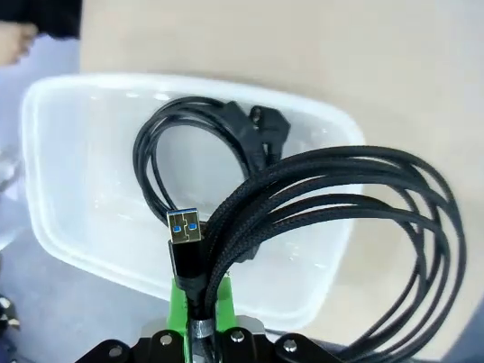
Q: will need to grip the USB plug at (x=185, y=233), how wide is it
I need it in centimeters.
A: 1.1cm.
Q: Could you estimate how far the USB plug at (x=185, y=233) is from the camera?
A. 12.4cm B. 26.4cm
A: A
